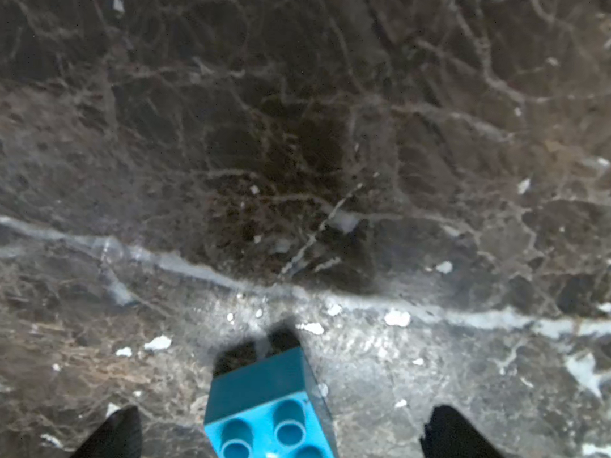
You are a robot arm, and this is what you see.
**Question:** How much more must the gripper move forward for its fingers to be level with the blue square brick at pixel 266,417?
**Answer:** It's 0.3 inches.

